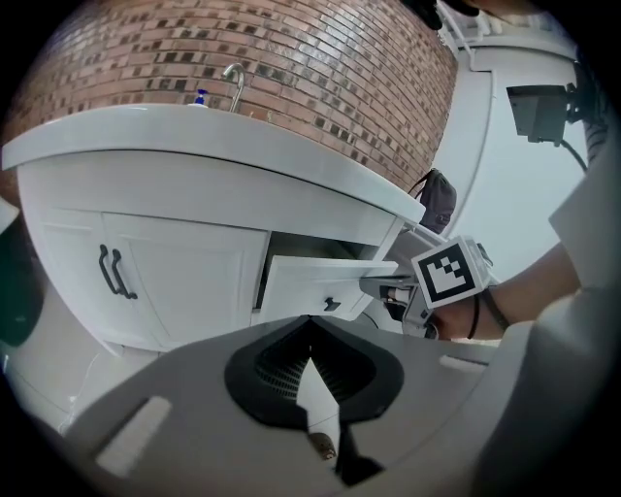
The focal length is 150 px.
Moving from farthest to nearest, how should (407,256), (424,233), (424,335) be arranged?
(407,256)
(424,233)
(424,335)

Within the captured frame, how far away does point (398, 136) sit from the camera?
27.69 inches

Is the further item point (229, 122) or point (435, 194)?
point (435, 194)

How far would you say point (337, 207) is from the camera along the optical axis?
0.821 ft

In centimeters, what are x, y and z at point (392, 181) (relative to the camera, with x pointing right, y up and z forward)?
(55.9, 46.3, 88.4)

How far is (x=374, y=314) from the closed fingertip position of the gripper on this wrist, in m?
0.816

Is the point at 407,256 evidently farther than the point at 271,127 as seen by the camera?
Yes

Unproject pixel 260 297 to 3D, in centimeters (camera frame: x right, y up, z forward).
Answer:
(-11.9, -11.6, 32.2)

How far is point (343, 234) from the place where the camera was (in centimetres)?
29.4

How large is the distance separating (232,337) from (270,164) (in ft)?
0.552

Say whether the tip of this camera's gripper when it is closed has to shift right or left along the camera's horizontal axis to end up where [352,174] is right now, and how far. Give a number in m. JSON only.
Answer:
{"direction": "right", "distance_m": 0.051}

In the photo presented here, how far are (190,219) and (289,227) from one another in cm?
15.2

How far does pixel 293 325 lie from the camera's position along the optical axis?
89 mm

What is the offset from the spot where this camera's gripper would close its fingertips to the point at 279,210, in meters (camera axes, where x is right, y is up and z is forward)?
(-0.056, 0.111, 0.107)

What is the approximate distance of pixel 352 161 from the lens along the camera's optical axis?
0.181 metres

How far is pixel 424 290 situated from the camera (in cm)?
14.3

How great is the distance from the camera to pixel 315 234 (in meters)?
0.268

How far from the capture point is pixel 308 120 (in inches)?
20.36

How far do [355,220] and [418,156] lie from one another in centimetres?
111.0

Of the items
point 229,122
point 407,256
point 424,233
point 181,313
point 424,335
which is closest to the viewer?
point 229,122

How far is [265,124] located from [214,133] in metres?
0.053

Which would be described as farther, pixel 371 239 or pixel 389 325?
pixel 389 325

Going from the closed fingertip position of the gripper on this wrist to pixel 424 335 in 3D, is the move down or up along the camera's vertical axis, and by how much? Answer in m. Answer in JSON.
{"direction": "down", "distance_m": 0.066}

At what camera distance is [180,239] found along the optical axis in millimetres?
182

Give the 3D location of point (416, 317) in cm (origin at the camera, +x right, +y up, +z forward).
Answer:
(13.4, -8.9, 15.3)

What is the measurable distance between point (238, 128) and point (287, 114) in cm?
55.9

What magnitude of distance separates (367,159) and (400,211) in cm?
63.6
